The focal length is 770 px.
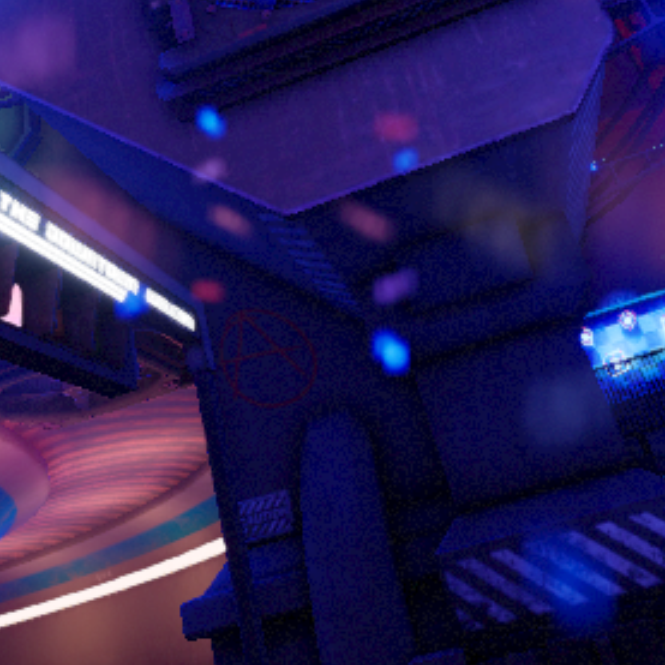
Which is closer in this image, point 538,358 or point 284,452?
point 538,358

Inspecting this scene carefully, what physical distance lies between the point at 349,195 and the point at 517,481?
4.19 meters

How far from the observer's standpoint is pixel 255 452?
1287cm

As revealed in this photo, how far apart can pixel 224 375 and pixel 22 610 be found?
54319mm

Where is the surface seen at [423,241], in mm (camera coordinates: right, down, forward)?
(1144, -1227, 9882)

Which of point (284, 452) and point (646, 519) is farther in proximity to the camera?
point (284, 452)

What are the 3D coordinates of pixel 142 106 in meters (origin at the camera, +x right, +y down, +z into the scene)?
(-2.33, -2.77, 8.94)

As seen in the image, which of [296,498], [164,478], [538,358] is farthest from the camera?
[164,478]

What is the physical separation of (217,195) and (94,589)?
175 ft

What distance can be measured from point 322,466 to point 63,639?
52.7 meters

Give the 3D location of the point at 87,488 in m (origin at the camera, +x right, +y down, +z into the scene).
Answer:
(-13.38, 8.13, 42.50)

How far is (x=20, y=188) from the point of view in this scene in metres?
6.11

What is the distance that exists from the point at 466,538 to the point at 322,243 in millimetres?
3865

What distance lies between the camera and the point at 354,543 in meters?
10.8

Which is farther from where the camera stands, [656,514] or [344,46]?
[656,514]

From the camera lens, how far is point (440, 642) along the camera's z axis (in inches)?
440

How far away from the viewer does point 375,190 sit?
26.5ft

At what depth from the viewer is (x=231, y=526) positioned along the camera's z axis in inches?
352

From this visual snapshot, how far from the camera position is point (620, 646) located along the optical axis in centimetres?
845

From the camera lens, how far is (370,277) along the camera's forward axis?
34.8 feet

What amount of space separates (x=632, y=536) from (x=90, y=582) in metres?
53.3

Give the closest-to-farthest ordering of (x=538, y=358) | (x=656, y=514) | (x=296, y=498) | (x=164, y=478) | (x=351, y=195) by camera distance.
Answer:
1. (x=351, y=195)
2. (x=656, y=514)
3. (x=538, y=358)
4. (x=296, y=498)
5. (x=164, y=478)

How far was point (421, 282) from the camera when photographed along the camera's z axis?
10124 mm
